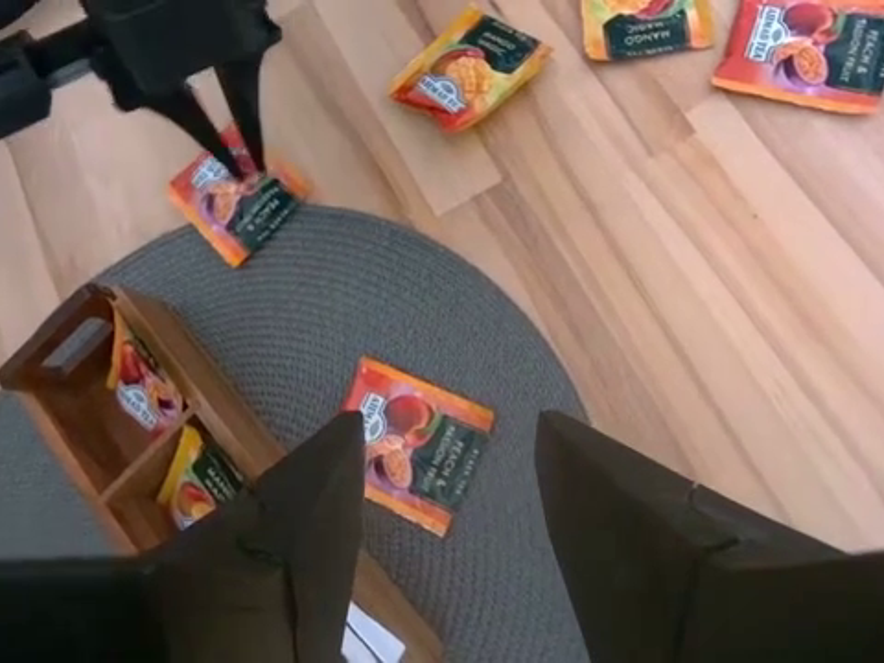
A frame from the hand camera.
what correction lines the end effector up with the orange tea sachet at 813,48? horizontal and vertical
Answer in inches. Write numbers in words.
Answer: right by eight inches, up by three inches
gripper pushed 20 inches where it points... still short of the orange tea sachet at 813,48?
Answer: nope
